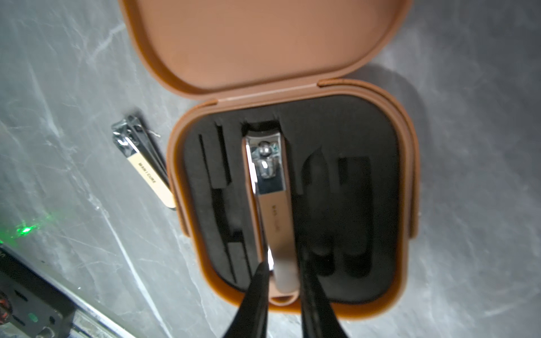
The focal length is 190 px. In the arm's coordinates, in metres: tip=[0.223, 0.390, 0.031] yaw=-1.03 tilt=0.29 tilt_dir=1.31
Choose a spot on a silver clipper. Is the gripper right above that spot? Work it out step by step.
Silver clipper: at (272, 188)
Spot straight below the gripper: (274, 275)
Offset right in the image ≈ -0.001 m
Offset up in the image ≈ 0.043 m
Image right, in the arm's axes = (cos(yaw), sin(yaw)) = (cos(-1.03), sin(-1.03)) = (0.515, -0.857)
Image up, in the arm's axes = (-sin(yaw), cos(yaw)) = (0.857, 0.515)
Move = offset right × image right + offset up × image up = -0.001 × (0.515, -0.857) + 0.043 × (0.857, 0.515) = (0.036, 0.023) m
Target = tip + move = (0.223, 0.390) + (0.036, 0.023) = (0.259, 0.413) m
Distance to move = √(0.036² + 0.023²) = 0.043 m
Lined up (within 0.02 m)? 0.043 ≥ 0.02, so no
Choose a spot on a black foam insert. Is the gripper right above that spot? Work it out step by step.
Black foam insert: at (351, 190)
Spot straight below the gripper: (274, 275)
Offset right in the image ≈ 0.033 m
Offset up in the image ≈ 0.042 m
Image right, in the arm's axes = (cos(yaw), sin(yaw)) = (cos(-1.03), sin(-1.03)) = (0.515, -0.857)
Image up, in the arm's axes = (-sin(yaw), cos(yaw)) = (0.857, 0.515)
Move = offset right × image right + offset up × image up = 0.033 × (0.515, -0.857) + 0.042 × (0.857, 0.515) = (0.053, -0.007) m
Target = tip + move = (0.223, 0.390) + (0.053, -0.007) = (0.276, 0.383) m
Distance to move = √(0.053² + (-0.007)²) = 0.053 m
Lined up (within 0.02 m)? 0.053 ≥ 0.02, so no
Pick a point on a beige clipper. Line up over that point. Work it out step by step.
Beige clipper: at (150, 175)
Spot straight below the gripper: (274, 275)
Offset right in the image ≈ -0.079 m
Offset up in the image ≈ 0.039 m
Image right, in the arm's axes = (cos(yaw), sin(yaw)) = (cos(-1.03), sin(-1.03)) = (0.515, -0.857)
Image up, in the arm's axes = (-sin(yaw), cos(yaw)) = (0.857, 0.515)
Move = offset right × image right + offset up × image up = -0.079 × (0.515, -0.857) + 0.039 × (0.857, 0.515) = (-0.007, 0.088) m
Target = tip + move = (0.223, 0.390) + (-0.007, 0.088) = (0.216, 0.478) m
Distance to move = √((-0.007)² + 0.088²) = 0.088 m
Already lined up (within 0.02 m)? 0.088 ≥ 0.02, so no
